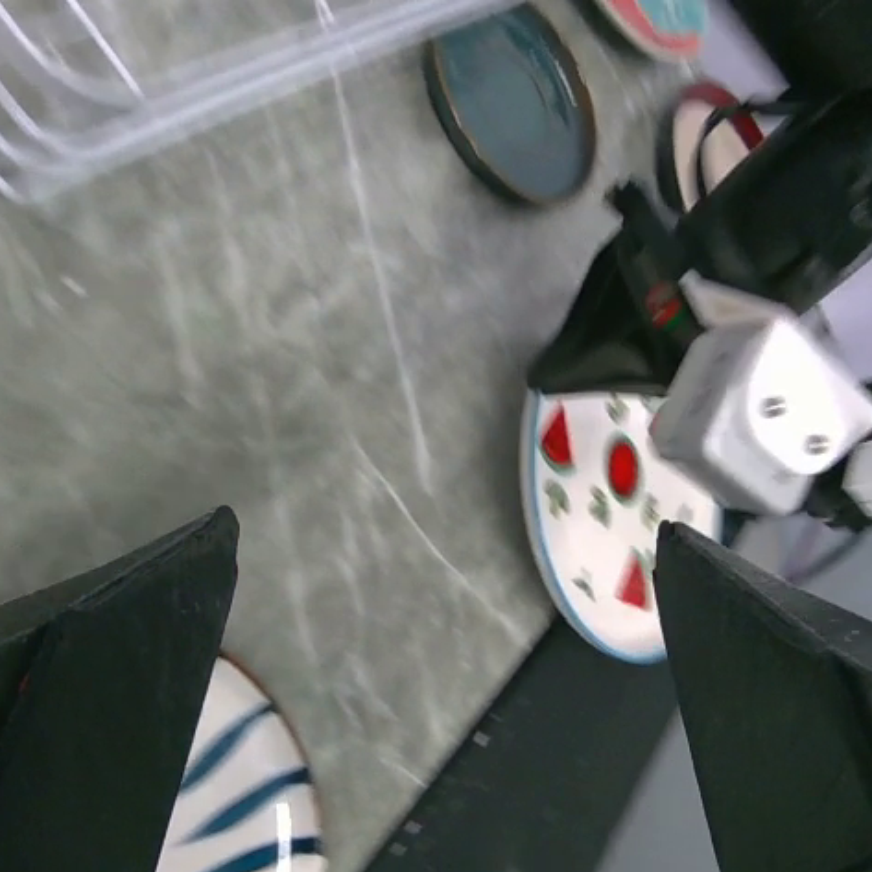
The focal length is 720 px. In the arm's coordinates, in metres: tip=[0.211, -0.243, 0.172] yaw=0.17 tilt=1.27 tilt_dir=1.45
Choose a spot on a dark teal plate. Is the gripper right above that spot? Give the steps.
Dark teal plate: at (509, 96)
Where the gripper would land: (161, 577)
Error right in the image ~ 0.163 m
Error up in the image ~ 0.301 m
Image right, in the arm's axes = (cos(yaw), sin(yaw)) = (cos(0.17), sin(0.17)) = (0.986, 0.169)
Image up, in the arm's axes = (-sin(yaw), cos(yaw)) = (-0.169, 0.986)
Move = error right * image right + error up * image up = 0.163 * (0.986, 0.169) + 0.301 * (-0.169, 0.986) = (0.110, 0.324) m
New position = tip + move = (0.211, -0.243) + (0.110, 0.324) = (0.321, 0.081) m
Distance to move = sqrt(0.110**2 + 0.324**2) = 0.342 m
Lined up (within 0.02 m)? 0.342 >= 0.02, so no
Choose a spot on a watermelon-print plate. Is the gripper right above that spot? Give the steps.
Watermelon-print plate: at (596, 487)
Where the gripper would land: (161, 577)
Error right in the image ~ 0.225 m
Error up in the image ~ 0.066 m
Image right, in the arm's axes = (cos(yaw), sin(yaw)) = (cos(0.17), sin(0.17)) = (0.986, 0.169)
Image up, in the arm's axes = (-sin(yaw), cos(yaw)) = (-0.169, 0.986)
Move = error right * image right + error up * image up = 0.225 * (0.986, 0.169) + 0.066 * (-0.169, 0.986) = (0.211, 0.103) m
New position = tip + move = (0.211, -0.243) + (0.211, 0.103) = (0.422, -0.140) m
Distance to move = sqrt(0.211**2 + 0.103**2) = 0.235 m
Lined up (within 0.02 m)? 0.235 >= 0.02, so no
